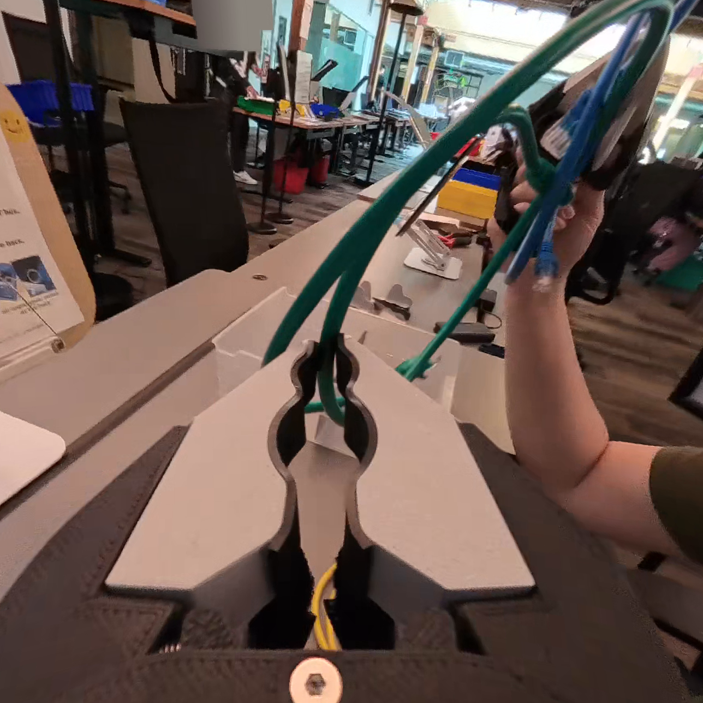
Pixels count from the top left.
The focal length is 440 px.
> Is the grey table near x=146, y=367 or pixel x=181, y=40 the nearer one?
grey table near x=146, y=367
